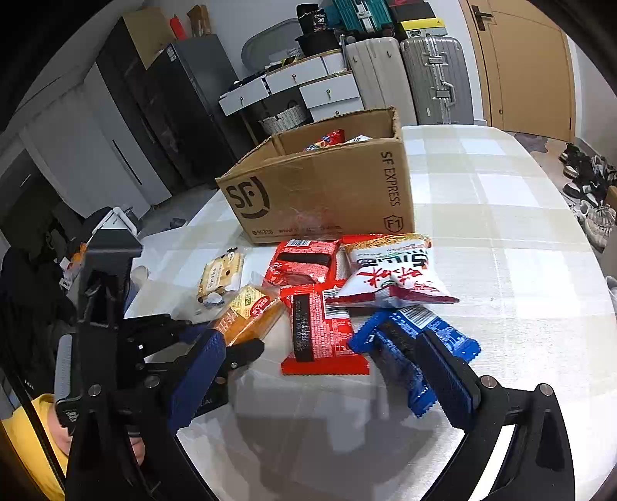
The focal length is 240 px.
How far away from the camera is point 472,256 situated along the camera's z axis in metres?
0.20

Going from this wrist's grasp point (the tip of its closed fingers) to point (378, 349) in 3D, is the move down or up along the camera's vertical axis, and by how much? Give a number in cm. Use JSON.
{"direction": "down", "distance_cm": 2.7}

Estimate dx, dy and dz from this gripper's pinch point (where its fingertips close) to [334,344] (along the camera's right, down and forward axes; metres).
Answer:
(0.010, 0.022, 0.044)

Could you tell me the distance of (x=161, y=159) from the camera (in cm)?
230.6

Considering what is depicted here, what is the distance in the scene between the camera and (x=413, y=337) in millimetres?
152

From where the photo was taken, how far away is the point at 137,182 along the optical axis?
8.739 ft

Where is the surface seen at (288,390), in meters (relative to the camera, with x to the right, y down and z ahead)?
(-0.027, 0.106, 0.183)

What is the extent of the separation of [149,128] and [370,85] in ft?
8.34

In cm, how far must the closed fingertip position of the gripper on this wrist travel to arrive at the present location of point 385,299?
6.0

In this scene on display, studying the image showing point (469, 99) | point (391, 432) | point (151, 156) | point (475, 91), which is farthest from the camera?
point (151, 156)

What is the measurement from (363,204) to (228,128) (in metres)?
2.23

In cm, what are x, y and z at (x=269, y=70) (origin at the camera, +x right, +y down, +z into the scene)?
(-39.3, -154.5, 135.2)

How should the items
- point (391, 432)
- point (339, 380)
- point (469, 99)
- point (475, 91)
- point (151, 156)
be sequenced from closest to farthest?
point (391, 432) → point (339, 380) → point (469, 99) → point (475, 91) → point (151, 156)

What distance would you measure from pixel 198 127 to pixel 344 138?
222.8cm

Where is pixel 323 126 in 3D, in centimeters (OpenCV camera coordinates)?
(0.6, -21.6, 31.9)

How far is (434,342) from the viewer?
92 millimetres

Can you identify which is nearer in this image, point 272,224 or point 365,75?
point 272,224

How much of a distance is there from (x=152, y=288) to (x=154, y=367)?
0.34 metres

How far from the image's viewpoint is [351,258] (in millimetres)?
210

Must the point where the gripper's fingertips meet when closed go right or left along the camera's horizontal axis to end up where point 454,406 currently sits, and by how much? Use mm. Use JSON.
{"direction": "right", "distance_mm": 48}

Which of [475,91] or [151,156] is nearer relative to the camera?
[475,91]

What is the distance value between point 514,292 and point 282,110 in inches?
83.59

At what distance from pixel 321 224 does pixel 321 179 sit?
59mm

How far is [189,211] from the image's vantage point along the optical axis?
7.127 ft

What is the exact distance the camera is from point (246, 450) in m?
0.15

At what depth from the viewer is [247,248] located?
1.121ft

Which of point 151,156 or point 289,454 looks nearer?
point 289,454
